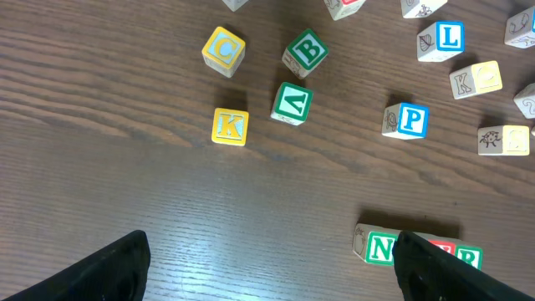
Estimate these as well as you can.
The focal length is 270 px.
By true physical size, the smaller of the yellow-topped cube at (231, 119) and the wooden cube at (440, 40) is the yellow-topped cube.
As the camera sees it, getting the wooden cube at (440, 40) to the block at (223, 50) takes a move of 21.1 centimetres left, 1.9 centimetres down and 2.3 centimetres back.
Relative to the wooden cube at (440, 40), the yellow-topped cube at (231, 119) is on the left in the image.
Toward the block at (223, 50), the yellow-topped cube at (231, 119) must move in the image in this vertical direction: up.
